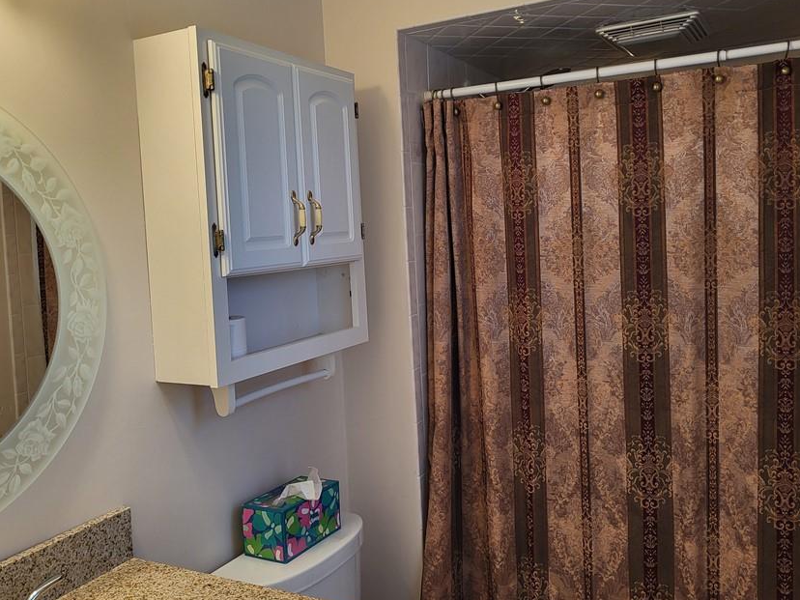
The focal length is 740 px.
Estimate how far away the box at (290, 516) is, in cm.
177.8
